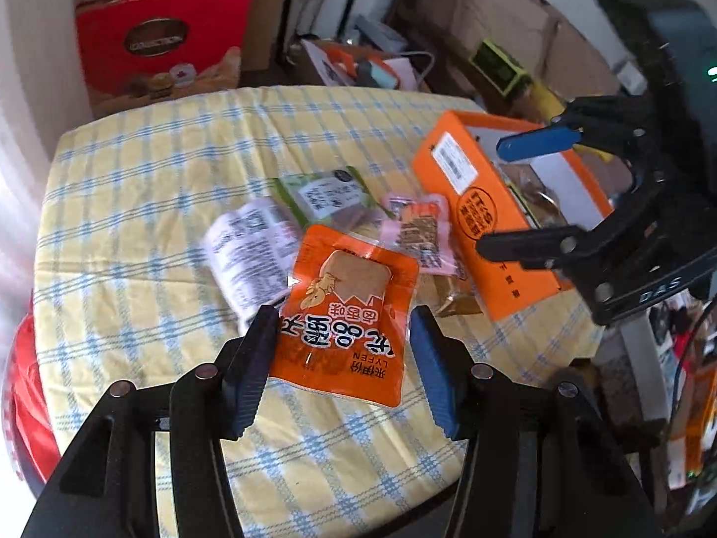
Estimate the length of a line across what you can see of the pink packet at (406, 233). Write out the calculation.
True span ≈ 5.6 cm
Edges: (380, 233), (449, 235)
Span in the image = √((449 − 380)² + (235 − 233)²) = 69 px
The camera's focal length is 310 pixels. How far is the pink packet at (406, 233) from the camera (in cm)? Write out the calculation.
Distance from the camera = focal length × true span ÷ span in the image = 310 × 5.6 ÷ 69 = 25.2 cm
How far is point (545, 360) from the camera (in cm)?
22.0
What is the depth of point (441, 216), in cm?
24.2
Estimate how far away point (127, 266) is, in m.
0.171
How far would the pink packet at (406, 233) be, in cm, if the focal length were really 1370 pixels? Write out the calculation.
Distance from the camera = focal length × true span ÷ span in the image = 1370 × 5.6 ÷ 69 = 111.2 cm
